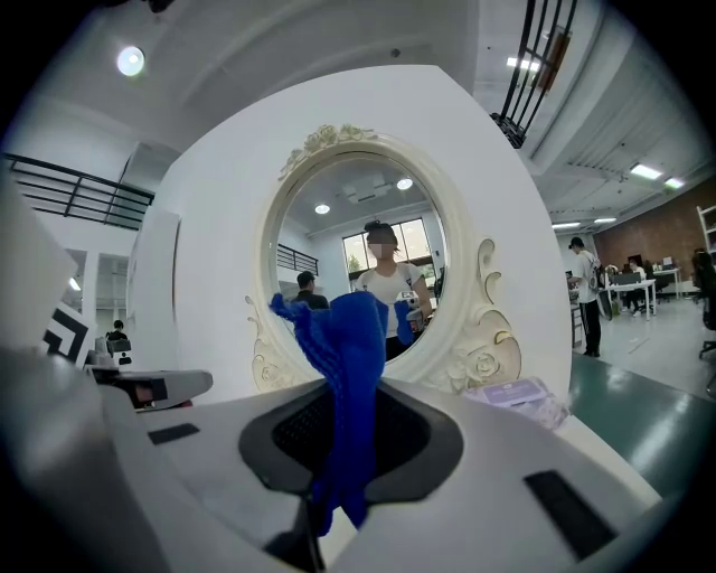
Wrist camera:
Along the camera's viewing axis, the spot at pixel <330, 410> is 8.1cm out.
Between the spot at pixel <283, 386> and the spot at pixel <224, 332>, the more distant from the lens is the spot at pixel <224, 332>.
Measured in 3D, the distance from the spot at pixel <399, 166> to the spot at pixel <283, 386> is 61.6cm.
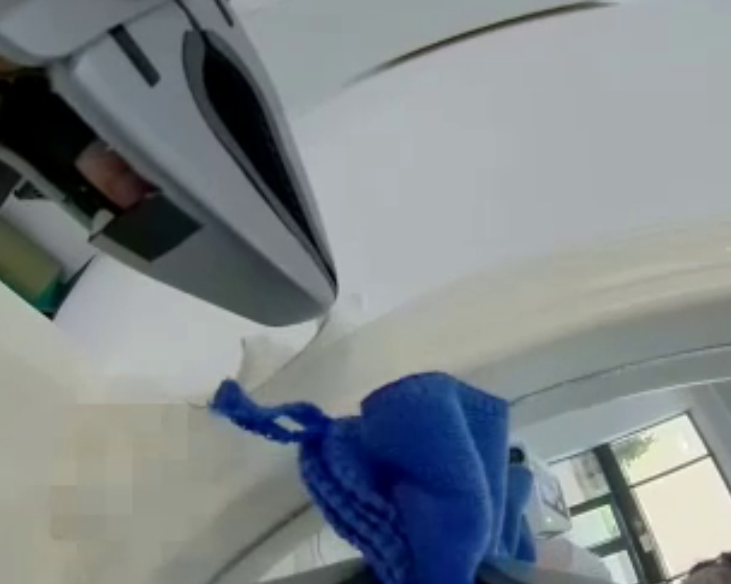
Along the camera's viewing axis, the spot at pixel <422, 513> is 7.6cm out.
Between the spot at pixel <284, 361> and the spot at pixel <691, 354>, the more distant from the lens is the spot at pixel <284, 361>.
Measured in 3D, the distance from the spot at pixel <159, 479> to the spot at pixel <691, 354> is 25.4cm.
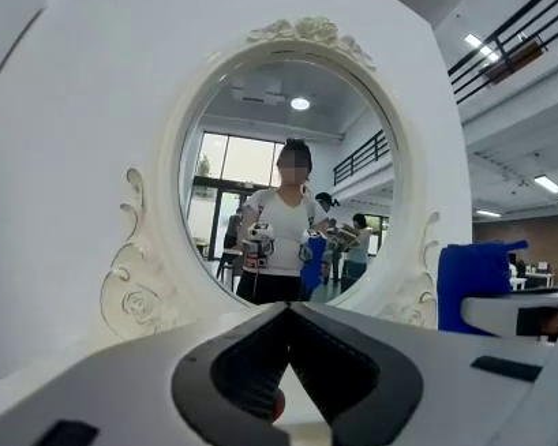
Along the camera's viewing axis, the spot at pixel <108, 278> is 29.3cm out.
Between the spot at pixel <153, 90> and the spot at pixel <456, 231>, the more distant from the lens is the spot at pixel <456, 231>.
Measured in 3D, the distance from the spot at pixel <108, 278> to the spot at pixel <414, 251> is 55.7cm.
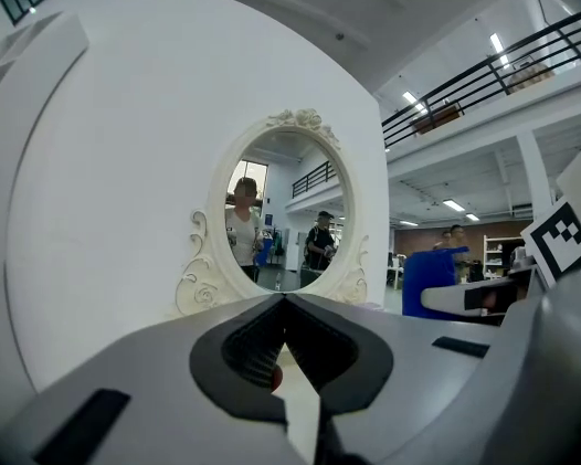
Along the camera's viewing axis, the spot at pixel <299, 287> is 56.9cm out.
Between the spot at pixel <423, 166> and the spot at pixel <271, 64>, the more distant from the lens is the spot at pixel <423, 166>.
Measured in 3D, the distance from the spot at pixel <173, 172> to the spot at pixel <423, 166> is 304.7cm.
